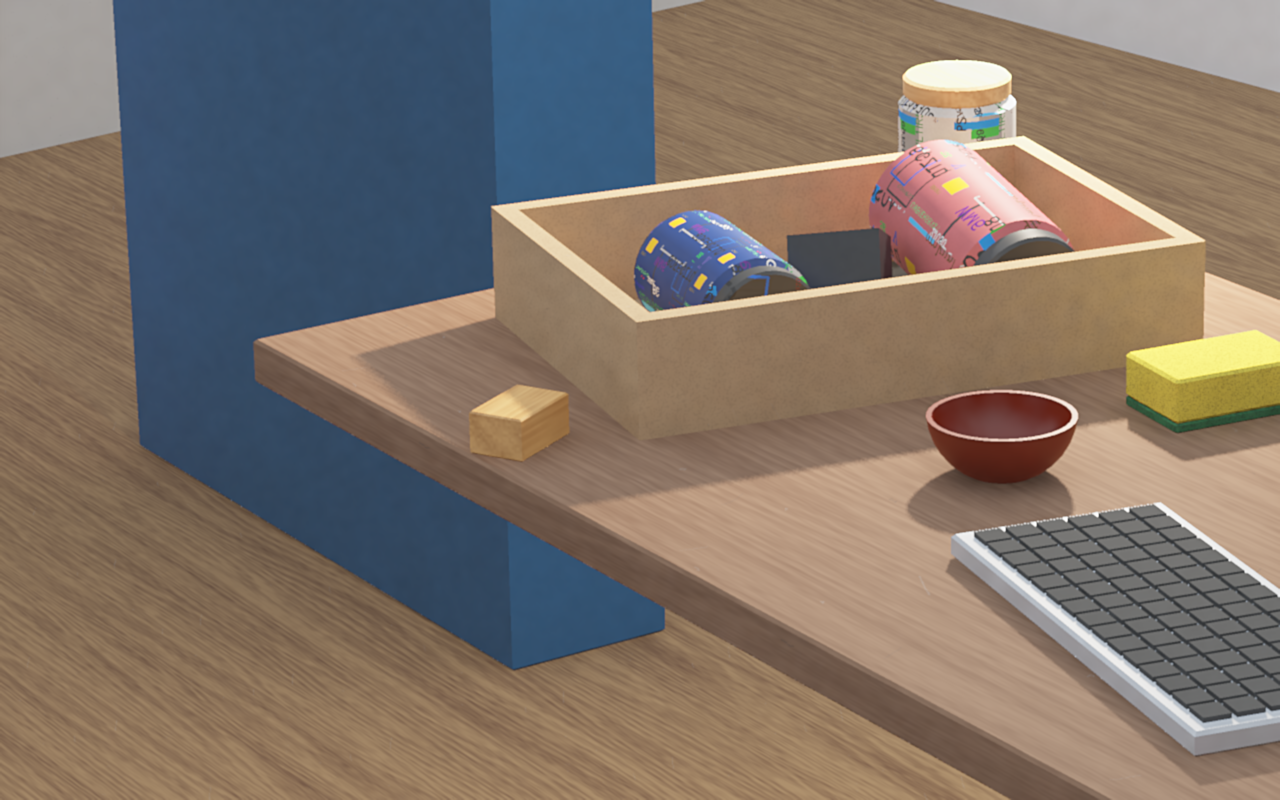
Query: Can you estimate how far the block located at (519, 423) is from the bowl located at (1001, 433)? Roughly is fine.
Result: 0.3m
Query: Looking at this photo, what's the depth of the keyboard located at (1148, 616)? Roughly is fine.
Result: 2.4m
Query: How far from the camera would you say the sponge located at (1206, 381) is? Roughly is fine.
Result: 2.7m
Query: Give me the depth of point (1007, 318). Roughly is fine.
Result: 2.8m
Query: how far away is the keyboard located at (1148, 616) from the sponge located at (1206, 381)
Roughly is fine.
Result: 0.3m
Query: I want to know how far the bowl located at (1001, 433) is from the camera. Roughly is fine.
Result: 2.7m
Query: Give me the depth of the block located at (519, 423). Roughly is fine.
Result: 2.7m
